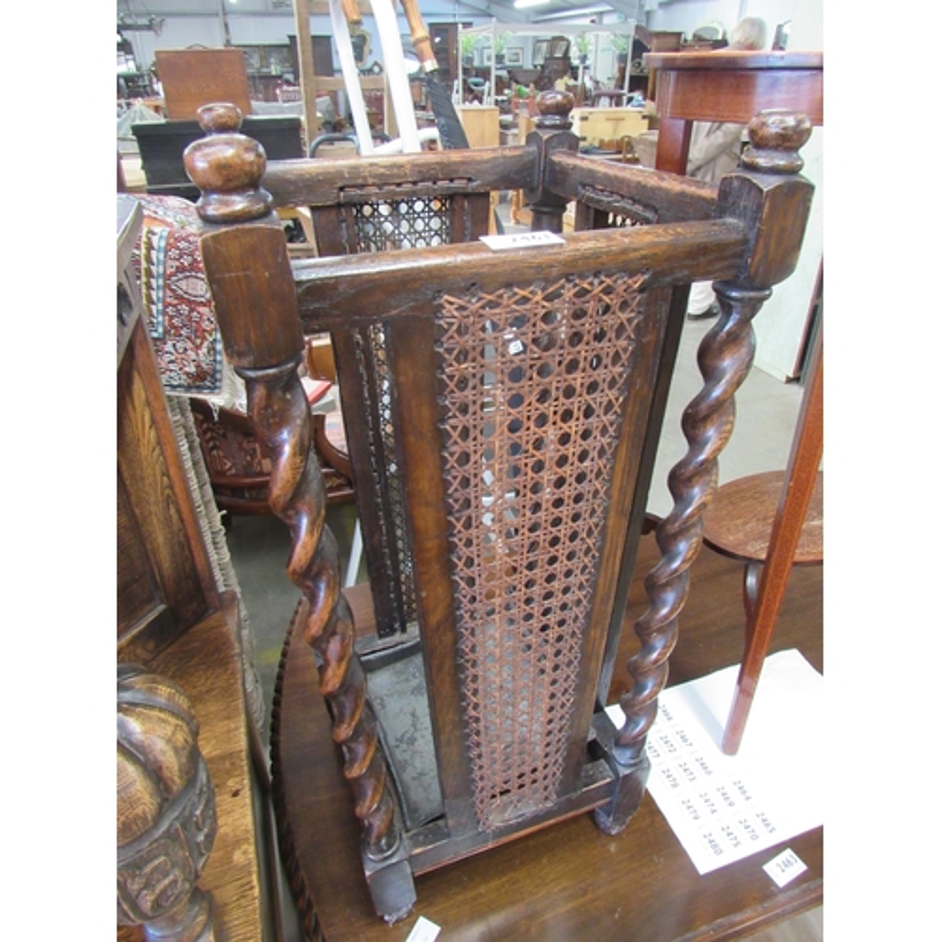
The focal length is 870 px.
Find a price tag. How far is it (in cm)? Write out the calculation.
Position in the image: (520, 240)
Endpoints: (483, 242), (562, 238)
Apparent size = √((562 − 483)² + (242 − 238)²) = 79 px
Physical size ≈ 5.4 cm
Distance from the camera = focal length × physical size / apparent size = 870 × 5.4 / 79 = 59.5 cm
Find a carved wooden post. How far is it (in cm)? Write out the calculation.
Position in the image: (292, 456)
Endpoints: (208, 106), (394, 914)
Apparent size = √((394 − 208)² + (914 − 106)²) = 829 px
Physical size ≈ 56.2 cm
Distance from the camera = focal length × physical size / apparent size = 870 × 56.2 / 829 = 59.0 cm
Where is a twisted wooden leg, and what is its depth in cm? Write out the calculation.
Position in the image: (328, 618)
Endpoints: (268, 370), (400, 916)
Apparent size = √((400 − 268)² + (916 − 370)²) = 562 px
Physical size ≈ 42.4 cm
Distance from the camera = focal length × physical size / apparent size = 870 × 42.4 / 562 = 65.6 cm
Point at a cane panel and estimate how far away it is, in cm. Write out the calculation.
Position in the image: (528, 513)
Endpoints: (505, 822), (543, 287)
Apparent size = √((543 − 505)² + (822 − 287)²) = 536 px
Physical size ≈ 42.7 cm
Distance from the camera = focal length × physical size / apparent size = 870 × 42.7 / 536 = 69.3 cm
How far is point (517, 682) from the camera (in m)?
0.807
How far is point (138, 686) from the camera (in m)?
0.430
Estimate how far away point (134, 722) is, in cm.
41.4
